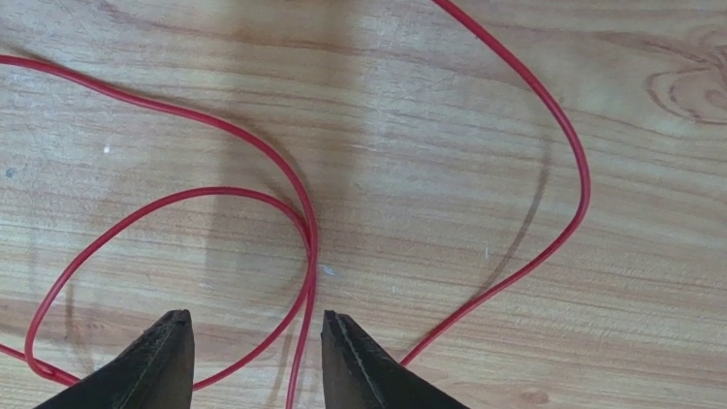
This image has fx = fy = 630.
**quick check: pixel 100,327 or pixel 333,57 closer to cam?**
That would be pixel 333,57.

**Pixel 636,103 or pixel 87,46: which one is farther away from the camera?**
That would be pixel 636,103.

**Camera-to-pixel 36,58 range?**
The camera is 131 mm from pixel 36,58.

**Which is at less depth: pixel 723,405 or pixel 254,389?**
That would be pixel 254,389.

**Q: distance between pixel 87,46 and pixel 254,389?**
Close to 109 mm.

**Estimate the real-world distance between pixel 36,58 and pixel 636,103.**
roughly 137 mm

